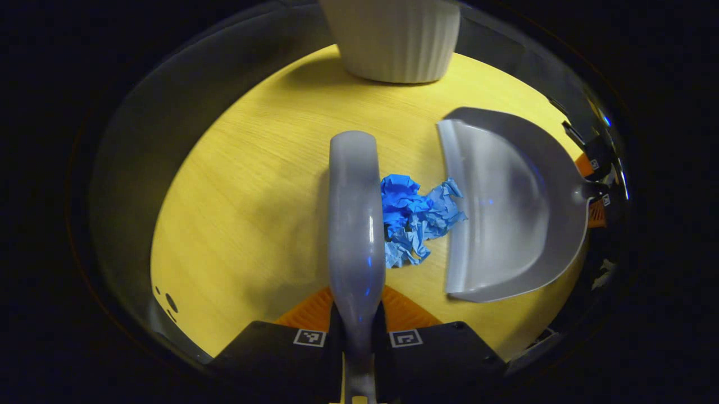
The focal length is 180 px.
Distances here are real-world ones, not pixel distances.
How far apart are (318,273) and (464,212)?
15.9 cm

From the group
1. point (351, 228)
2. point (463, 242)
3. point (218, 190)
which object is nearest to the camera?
point (351, 228)

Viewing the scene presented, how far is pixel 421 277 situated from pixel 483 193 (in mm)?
120

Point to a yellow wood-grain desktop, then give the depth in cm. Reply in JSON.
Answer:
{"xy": [264, 184], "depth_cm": 19.1}

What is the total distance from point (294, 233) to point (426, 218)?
0.419 feet

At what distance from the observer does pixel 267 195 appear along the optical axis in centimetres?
18.6

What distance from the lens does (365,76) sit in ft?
0.693

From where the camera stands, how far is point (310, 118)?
216 millimetres

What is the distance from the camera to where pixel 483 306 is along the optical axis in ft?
0.420

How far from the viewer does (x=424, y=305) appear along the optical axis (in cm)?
14.0

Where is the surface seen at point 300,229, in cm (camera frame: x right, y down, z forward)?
(-5.8, 2.8, 17.2)

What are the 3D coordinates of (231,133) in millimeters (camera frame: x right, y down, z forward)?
(-219, -140, 230)

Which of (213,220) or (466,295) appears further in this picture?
(213,220)

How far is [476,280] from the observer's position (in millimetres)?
138

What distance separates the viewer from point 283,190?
18.5 cm

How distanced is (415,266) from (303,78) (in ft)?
1.289

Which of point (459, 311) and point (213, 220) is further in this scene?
point (213, 220)

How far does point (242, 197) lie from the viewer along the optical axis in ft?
0.620
